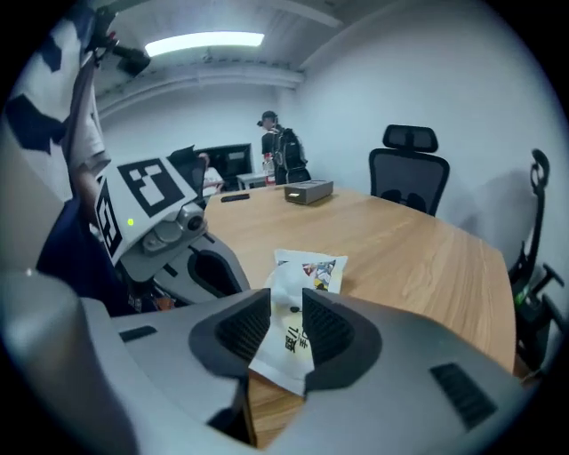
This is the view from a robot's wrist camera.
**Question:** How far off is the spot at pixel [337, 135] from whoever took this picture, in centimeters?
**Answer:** It's 148.7 cm away.

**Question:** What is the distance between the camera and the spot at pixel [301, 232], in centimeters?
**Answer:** Somewhere near 33.2 cm.

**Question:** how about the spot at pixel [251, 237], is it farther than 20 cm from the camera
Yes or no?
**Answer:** yes

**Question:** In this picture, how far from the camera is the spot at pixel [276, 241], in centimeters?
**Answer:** 30.1 cm or so.

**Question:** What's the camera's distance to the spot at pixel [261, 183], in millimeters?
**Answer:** The depth is 1918 mm.

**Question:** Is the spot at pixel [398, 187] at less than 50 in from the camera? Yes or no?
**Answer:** yes

